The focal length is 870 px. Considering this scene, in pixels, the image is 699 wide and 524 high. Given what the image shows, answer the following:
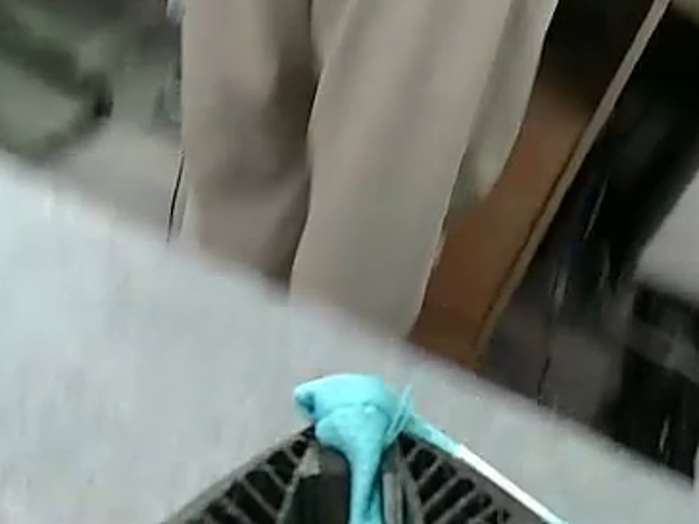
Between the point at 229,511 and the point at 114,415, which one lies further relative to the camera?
the point at 114,415

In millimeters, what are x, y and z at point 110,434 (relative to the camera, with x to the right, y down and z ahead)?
(-139, 101, 514)

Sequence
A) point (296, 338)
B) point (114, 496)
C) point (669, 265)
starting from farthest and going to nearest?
point (669, 265)
point (296, 338)
point (114, 496)

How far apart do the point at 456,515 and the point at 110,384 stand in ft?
1.538

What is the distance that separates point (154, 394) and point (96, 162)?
1.265 m

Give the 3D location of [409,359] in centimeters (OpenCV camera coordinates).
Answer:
(4.2, 6.8, 60.6)

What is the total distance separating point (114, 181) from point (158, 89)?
0.343m

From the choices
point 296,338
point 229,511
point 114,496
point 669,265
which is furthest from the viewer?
point 669,265

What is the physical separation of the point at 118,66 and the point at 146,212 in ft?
1.667

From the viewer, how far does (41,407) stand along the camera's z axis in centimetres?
52.1

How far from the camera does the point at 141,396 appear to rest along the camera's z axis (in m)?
0.540

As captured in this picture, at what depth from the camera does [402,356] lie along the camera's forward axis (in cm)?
60.8

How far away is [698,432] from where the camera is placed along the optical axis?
4.597ft

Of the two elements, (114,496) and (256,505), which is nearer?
(256,505)

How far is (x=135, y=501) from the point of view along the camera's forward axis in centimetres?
48.3

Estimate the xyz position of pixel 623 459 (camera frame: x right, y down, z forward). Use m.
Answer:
(0.184, 0.133, 0.575)

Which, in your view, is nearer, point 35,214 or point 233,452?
point 233,452

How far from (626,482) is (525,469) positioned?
70 mm

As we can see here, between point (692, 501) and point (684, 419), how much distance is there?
3.057 feet

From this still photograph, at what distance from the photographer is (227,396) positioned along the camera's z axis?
0.551 meters

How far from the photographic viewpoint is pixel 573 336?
5.414 feet

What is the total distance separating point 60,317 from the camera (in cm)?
57.9

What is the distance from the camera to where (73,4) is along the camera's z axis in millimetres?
2127
